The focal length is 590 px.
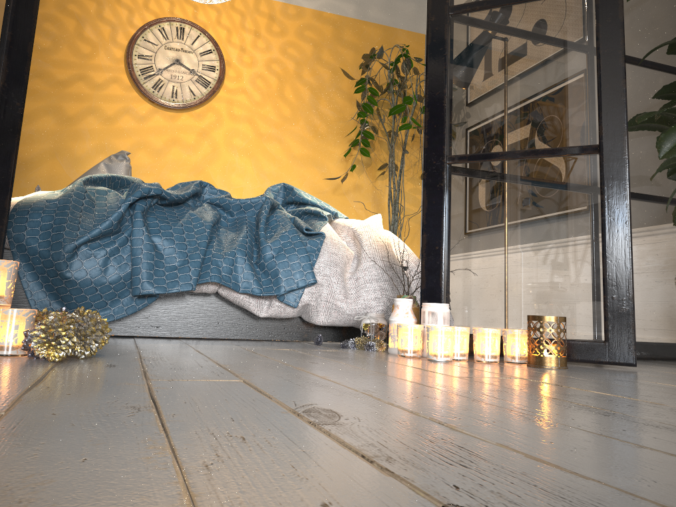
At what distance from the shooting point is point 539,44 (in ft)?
6.29

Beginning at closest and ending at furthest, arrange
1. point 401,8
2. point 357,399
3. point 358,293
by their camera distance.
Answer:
1. point 357,399
2. point 358,293
3. point 401,8

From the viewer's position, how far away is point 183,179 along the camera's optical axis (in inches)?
171

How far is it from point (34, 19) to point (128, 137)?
271 cm

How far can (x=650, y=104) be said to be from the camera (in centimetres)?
242

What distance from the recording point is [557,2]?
191cm

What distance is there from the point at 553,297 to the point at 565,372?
0.37m

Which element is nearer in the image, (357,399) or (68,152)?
(357,399)

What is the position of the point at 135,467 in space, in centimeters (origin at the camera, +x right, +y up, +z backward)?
(-15, -16, -45)

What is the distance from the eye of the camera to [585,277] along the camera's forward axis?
1787mm

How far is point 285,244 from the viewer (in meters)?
2.23

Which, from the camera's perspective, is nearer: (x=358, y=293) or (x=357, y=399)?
(x=357, y=399)

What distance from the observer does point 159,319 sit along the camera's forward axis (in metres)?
2.16

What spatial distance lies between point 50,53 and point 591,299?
156 inches

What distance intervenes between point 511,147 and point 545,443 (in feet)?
4.78

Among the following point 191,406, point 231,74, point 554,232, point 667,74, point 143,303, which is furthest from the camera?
point 231,74

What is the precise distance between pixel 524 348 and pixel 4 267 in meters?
1.34

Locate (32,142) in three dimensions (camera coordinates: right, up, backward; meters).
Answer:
(-2.11, 0.77, -4.02)

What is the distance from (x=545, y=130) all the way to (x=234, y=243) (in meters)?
1.17

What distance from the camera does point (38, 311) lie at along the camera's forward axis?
1.34 meters

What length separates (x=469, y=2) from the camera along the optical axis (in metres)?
2.03

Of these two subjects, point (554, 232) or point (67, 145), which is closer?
point (554, 232)

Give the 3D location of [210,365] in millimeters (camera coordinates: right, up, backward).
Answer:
(-268, -235, -1258)
